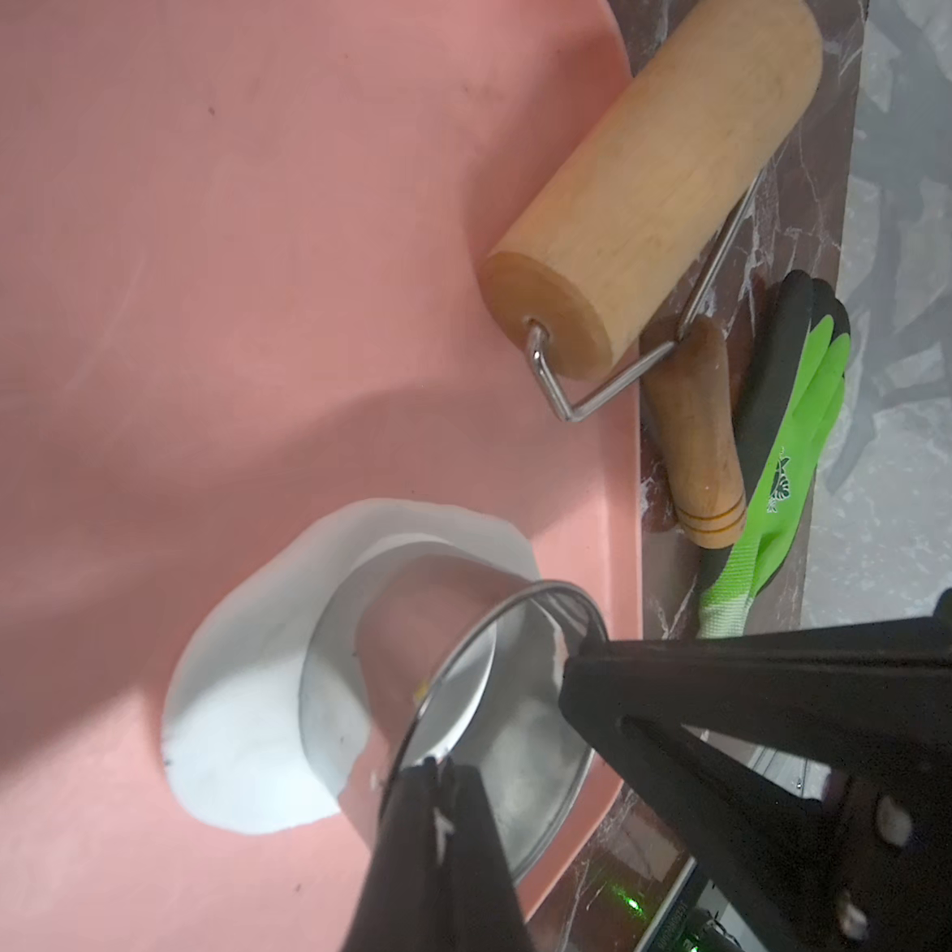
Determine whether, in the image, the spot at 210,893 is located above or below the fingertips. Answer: Below
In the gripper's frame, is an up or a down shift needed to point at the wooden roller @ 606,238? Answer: Up
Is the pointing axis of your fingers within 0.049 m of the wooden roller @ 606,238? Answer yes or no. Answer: No
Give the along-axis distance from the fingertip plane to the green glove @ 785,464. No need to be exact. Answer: 0.22 m
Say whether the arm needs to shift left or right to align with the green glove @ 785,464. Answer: Right
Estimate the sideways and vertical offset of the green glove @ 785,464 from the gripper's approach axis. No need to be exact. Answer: 0.20 m to the right / 0.04 m down
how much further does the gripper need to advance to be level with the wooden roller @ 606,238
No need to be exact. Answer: 0.07 m
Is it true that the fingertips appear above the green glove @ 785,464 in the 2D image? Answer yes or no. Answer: No
